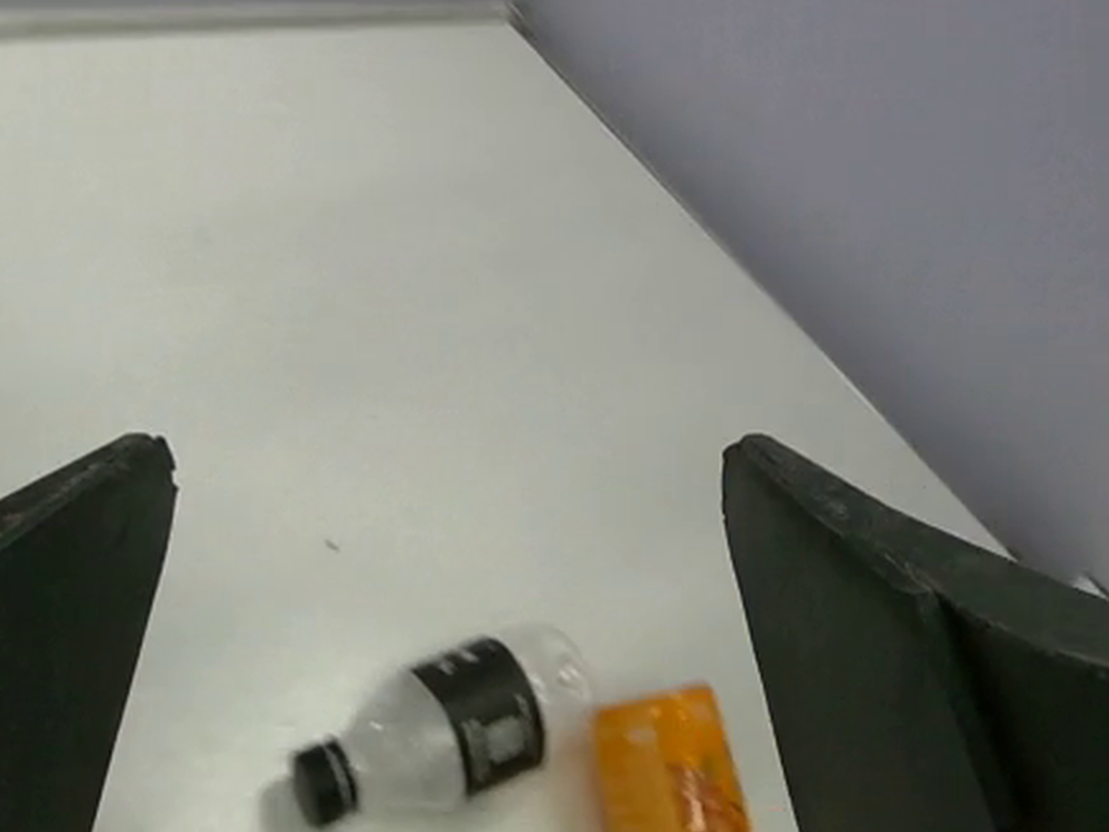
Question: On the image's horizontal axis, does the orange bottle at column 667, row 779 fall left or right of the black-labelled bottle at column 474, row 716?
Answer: right

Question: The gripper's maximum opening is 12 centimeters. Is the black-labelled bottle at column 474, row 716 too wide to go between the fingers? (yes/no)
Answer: no

